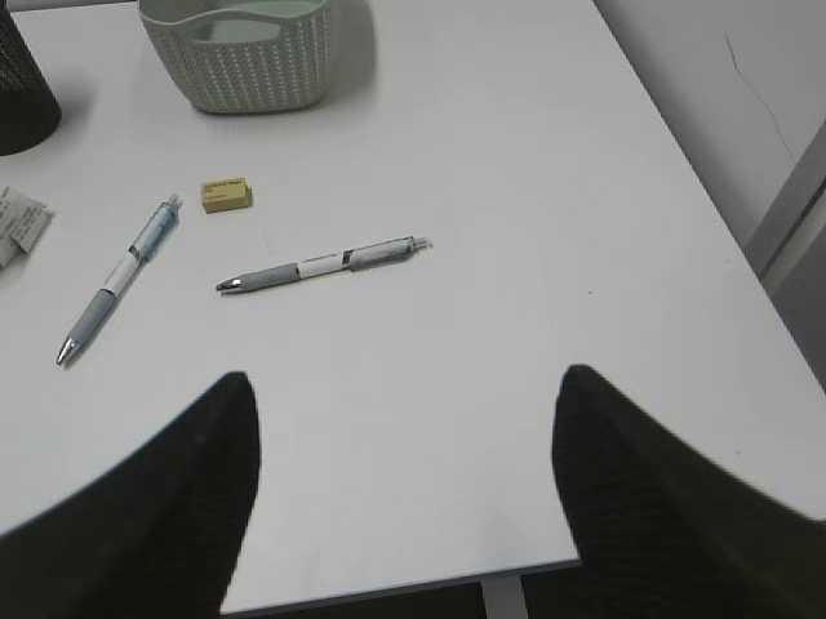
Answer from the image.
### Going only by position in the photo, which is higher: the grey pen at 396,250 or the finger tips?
the grey pen at 396,250

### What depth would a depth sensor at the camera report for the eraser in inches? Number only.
18.2

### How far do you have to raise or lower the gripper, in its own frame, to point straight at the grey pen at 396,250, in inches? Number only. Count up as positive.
-3.3

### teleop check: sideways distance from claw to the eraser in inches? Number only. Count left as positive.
+4.9

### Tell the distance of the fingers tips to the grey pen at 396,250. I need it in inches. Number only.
12.4

